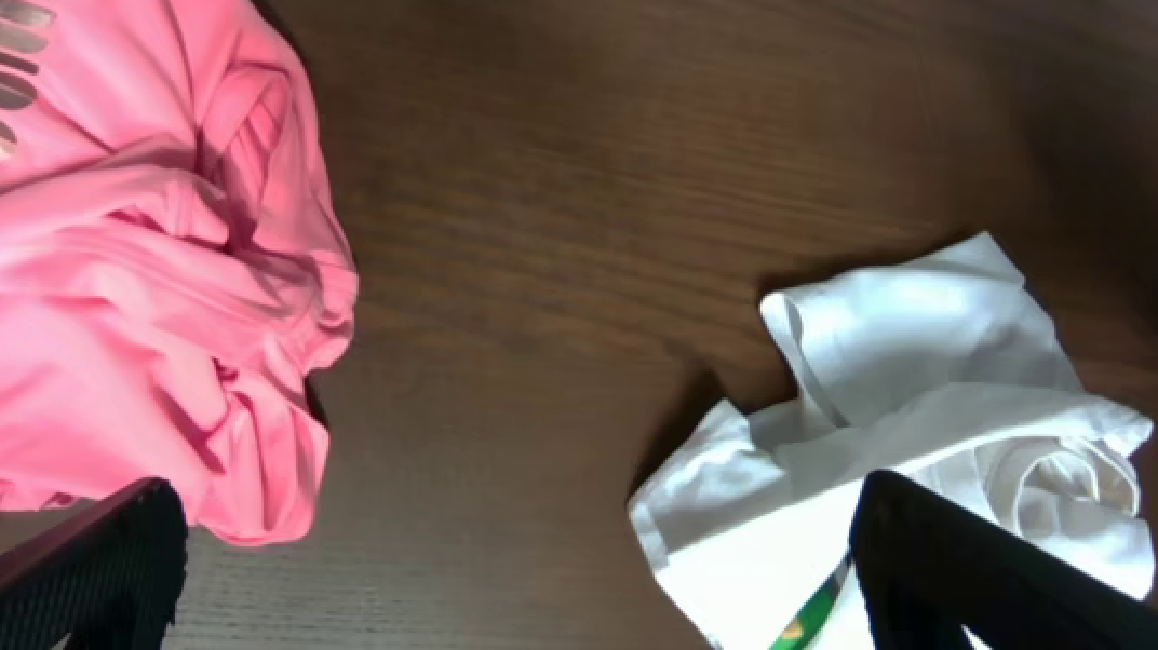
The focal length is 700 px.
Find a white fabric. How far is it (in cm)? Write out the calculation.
Position in the image: (943, 400)
Opposite edges: (656, 471), (1125, 407)
Size in the image = sqrt((1125 - 656)^2 + (471 - 407)^2) = 473 px
Real size: about 21.7 cm
Depth = focal length * real size / size in the image = 700 * 21.7 / 473 = 32.1 cm
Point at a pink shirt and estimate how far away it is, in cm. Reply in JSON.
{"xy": [70, 337], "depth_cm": 24.3}
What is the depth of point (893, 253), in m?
0.39
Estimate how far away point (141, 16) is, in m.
0.27
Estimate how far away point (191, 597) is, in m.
0.28
